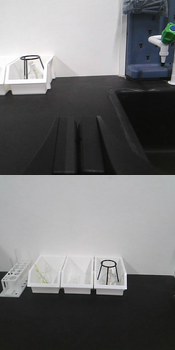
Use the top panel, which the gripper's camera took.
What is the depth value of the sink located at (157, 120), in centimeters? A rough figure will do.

Looking through the camera, the sink located at (157, 120) is about 72 centimeters away.

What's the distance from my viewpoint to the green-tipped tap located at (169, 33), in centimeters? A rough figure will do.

The z-distance from the camera to the green-tipped tap located at (169, 33) is 48 centimeters.

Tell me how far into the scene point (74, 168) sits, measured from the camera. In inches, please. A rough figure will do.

The estimated depth of point (74, 168) from the camera is 3 inches.

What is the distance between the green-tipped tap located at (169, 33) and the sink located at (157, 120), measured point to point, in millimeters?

The distance from the green-tipped tap located at (169, 33) to the sink located at (157, 120) is 364 millimeters.

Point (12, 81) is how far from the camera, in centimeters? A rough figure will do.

Measured from the camera, point (12, 81) is 65 centimeters away.

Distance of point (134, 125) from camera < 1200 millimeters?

yes

